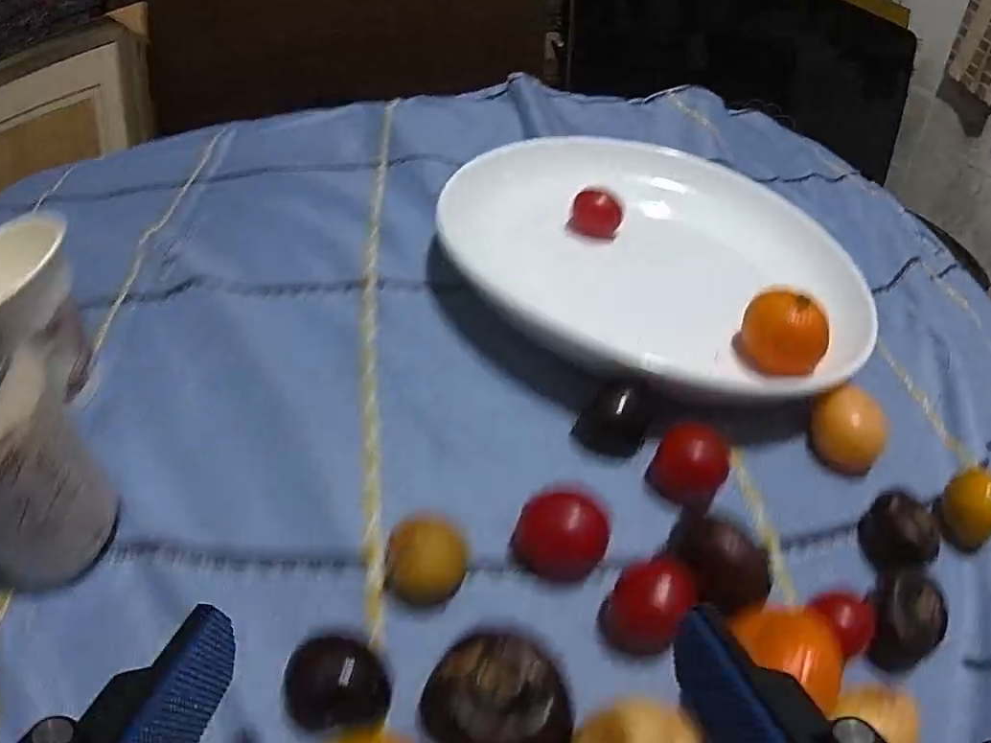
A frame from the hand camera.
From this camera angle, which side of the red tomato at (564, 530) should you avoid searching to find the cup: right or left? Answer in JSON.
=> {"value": "right"}
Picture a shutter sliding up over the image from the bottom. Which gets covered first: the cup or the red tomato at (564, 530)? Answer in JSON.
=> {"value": "the red tomato"}
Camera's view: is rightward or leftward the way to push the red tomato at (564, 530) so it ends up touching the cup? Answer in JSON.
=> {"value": "leftward"}
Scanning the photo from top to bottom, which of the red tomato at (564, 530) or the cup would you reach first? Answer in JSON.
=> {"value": "the cup"}
